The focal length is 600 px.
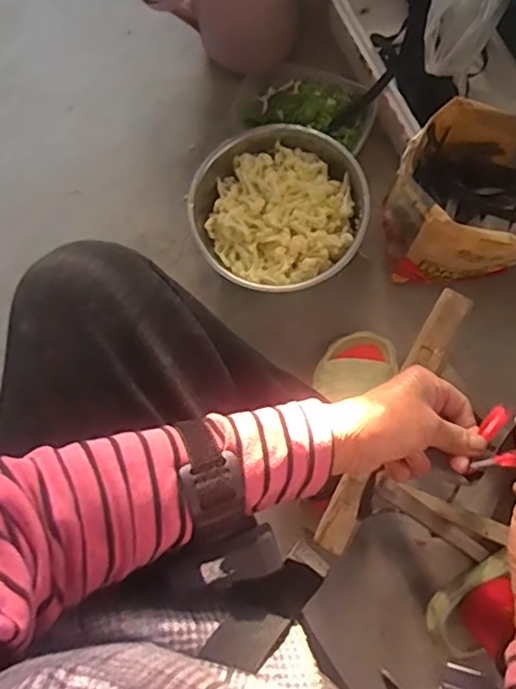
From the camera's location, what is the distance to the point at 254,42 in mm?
889

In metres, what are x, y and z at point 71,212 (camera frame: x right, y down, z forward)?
(-0.282, -0.204, 0.964)

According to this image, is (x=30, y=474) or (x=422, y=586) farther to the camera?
(x=422, y=586)

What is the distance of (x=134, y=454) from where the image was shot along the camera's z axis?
38.1 cm

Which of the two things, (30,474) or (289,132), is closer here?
(30,474)

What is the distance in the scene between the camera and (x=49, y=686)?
0.735 ft

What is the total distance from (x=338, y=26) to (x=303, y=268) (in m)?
0.391

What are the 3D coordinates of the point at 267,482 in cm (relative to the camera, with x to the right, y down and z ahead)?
(0.8, 8.9, 39.6)

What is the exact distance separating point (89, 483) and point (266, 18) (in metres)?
0.755

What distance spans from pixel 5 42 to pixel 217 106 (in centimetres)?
41.1

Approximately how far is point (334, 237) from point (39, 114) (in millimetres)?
508

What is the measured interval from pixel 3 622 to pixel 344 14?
89.1cm

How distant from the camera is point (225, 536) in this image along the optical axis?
0.390 m

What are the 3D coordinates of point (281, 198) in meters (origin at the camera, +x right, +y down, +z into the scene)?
(0.036, -0.202, 0.830)

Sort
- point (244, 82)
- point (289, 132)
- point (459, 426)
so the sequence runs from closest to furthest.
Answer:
1. point (459, 426)
2. point (289, 132)
3. point (244, 82)

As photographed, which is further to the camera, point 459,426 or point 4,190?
point 4,190

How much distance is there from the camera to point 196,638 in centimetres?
36.4

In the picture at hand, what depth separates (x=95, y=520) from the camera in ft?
1.180

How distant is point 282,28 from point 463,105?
347 millimetres

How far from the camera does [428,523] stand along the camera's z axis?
0.615 m

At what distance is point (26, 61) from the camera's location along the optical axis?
1.095m

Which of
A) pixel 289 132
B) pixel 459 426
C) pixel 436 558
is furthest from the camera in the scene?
pixel 289 132

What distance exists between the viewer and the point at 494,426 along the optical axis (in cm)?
44.4
